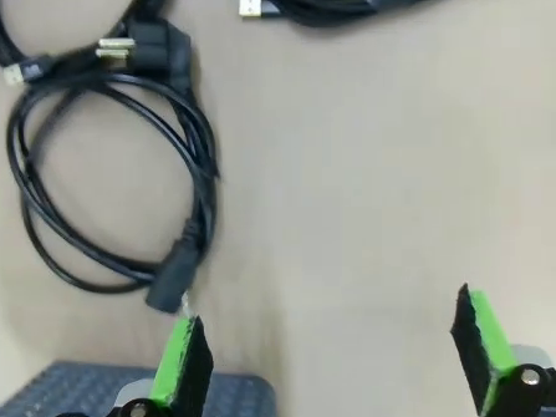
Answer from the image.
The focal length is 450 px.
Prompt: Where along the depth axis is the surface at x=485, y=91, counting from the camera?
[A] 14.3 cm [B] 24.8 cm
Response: B

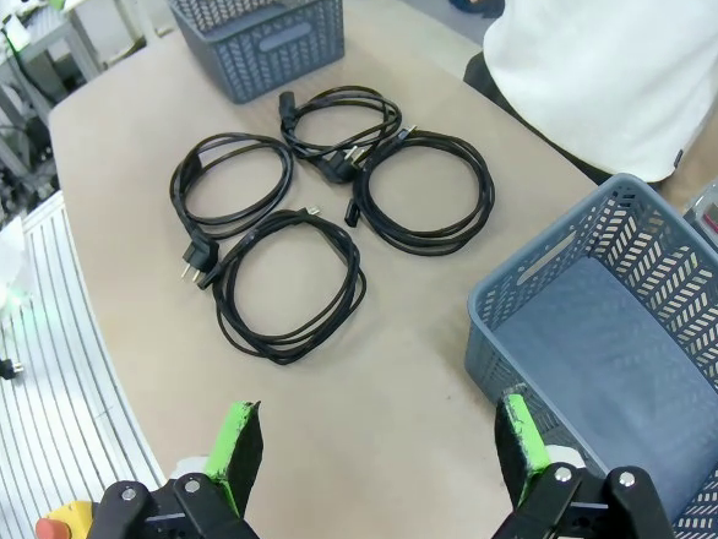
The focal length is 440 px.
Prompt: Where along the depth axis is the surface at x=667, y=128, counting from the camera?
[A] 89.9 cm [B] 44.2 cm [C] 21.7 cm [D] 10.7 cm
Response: B

